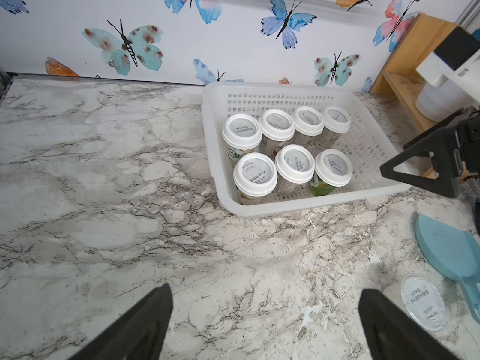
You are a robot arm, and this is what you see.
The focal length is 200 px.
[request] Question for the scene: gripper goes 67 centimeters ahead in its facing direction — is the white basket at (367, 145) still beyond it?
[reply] No
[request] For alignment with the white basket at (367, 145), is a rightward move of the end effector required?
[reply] Yes
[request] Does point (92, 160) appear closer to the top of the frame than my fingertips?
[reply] Yes
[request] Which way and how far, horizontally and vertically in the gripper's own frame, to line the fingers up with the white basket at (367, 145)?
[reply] Right: 21.0 centimeters / down: 3.3 centimeters
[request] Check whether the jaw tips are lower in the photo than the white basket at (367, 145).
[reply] Yes
